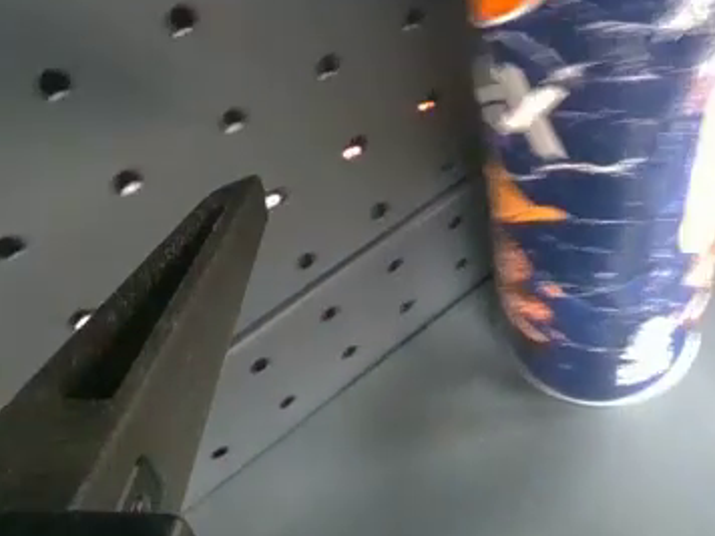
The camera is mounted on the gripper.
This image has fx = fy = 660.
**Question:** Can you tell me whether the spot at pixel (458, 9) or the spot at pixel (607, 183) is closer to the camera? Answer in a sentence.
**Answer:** The nearer one is the spot at pixel (607, 183).

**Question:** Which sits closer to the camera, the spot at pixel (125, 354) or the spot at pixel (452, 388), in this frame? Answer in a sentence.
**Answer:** That would be the spot at pixel (125, 354).

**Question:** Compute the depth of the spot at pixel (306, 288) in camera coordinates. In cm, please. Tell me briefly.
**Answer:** About 19.4 cm from the camera.

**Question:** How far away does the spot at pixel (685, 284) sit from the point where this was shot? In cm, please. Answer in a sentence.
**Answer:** The camera is 16.7 cm from the spot at pixel (685, 284).

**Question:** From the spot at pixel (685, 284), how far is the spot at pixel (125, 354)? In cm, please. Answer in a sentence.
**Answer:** That's roughly 13.9 cm.

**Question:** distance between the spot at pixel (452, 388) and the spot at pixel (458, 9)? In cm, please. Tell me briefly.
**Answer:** Close to 12.1 cm.

